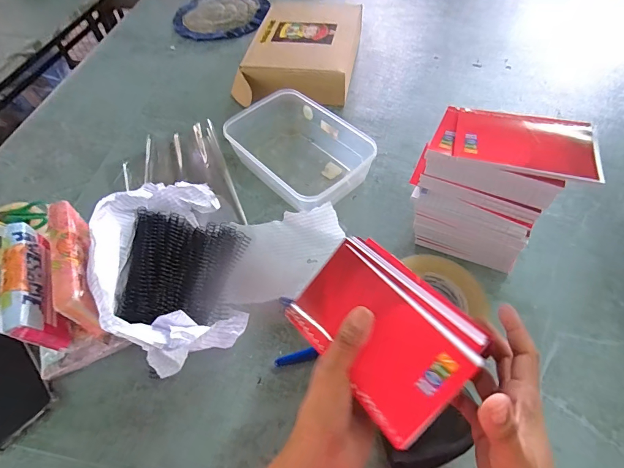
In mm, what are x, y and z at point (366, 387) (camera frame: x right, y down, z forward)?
(39, 110, 257)

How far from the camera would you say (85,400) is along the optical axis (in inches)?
17.21

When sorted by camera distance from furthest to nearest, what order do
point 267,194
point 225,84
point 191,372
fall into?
point 225,84, point 267,194, point 191,372

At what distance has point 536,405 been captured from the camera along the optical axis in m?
0.249

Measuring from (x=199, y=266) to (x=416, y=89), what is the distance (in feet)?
1.854

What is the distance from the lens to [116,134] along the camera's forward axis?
0.701 metres

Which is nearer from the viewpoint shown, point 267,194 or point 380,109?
point 267,194

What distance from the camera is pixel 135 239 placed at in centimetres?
49.3

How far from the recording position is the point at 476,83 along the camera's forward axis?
0.735 m

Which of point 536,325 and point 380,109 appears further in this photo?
point 380,109

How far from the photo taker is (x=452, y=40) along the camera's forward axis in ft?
2.775

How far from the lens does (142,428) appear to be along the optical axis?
420 millimetres

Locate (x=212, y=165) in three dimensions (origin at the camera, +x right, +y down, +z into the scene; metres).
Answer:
(-0.179, -0.124, 0.644)

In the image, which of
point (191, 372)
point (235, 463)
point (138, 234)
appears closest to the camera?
point (235, 463)

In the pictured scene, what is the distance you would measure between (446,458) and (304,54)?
67.4cm

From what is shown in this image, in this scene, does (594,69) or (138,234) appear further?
(594,69)

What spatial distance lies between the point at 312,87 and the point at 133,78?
0.418m

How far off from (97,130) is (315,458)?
723mm

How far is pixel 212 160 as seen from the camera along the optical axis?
0.650 meters

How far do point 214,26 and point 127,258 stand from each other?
733 mm

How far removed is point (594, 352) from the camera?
1.381 ft

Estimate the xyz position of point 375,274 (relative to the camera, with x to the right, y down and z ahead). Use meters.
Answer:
(0.050, 0.031, 0.279)
